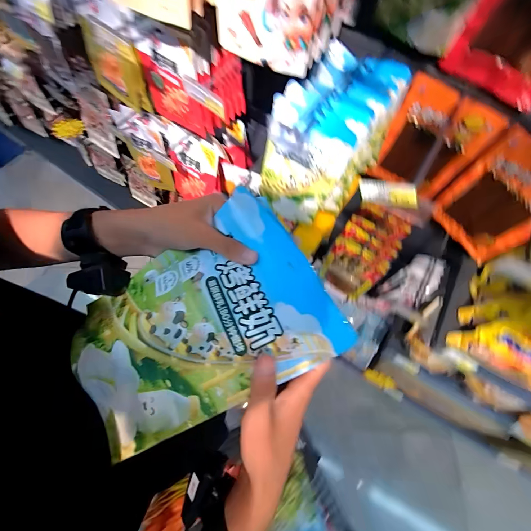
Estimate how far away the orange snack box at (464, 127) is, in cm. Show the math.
Opposite edges: (473, 98), (422, 195)
Physical size ≈ 26.2 cm
Size in pixels = √((473 - 422)² + (195 - 98)²) = 110 px
Focal length ≈ 270 px
Depth = focal length × physical size / size in pixels = 270 × 26.2 / 110 = 64.3 cm
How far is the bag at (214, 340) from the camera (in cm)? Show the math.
Opposite edges: (93, 401), (306, 258)
Physical size ≈ 24.5 cm
Size in pixels = √((306 - 93)² + (401 - 258)²) = 257 px
Depth = focal length × physical size / size in pixels = 270 × 24.5 / 257 = 25.7 cm
